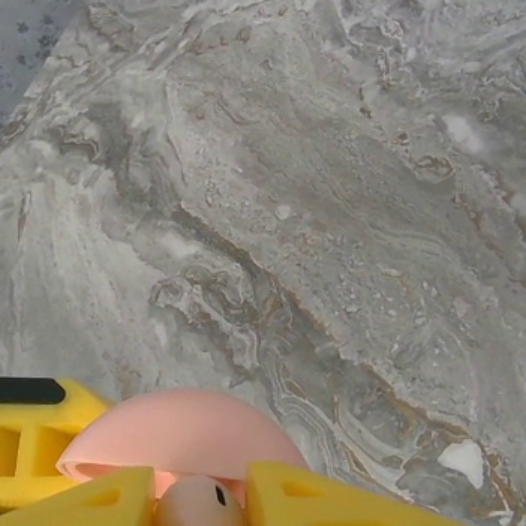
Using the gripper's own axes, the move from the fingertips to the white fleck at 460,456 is 12.5 centimetres to the right, 12.9 centimetres down and 14.1 centimetres forward.
